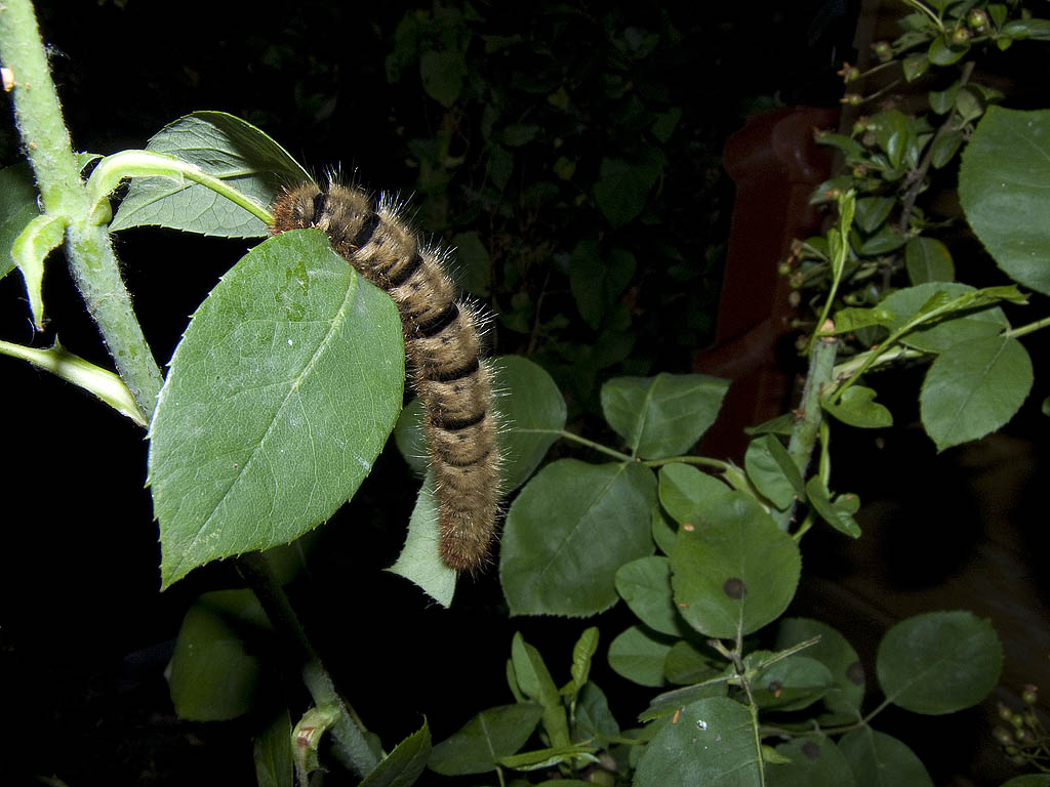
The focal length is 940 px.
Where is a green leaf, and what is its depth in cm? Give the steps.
Position in the image: (271, 403)
Edges: (167, 585), (344, 261)
Apparent size = √((344 − 167)² + (585 − 261)²) = 369 px
Real size ≈ 5.2 cm
Distance = focal length × real size / apparent size = 940 × 5.2 / 369 = 13.2 cm
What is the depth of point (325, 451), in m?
0.136
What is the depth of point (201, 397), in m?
0.128
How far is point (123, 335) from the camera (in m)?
0.143
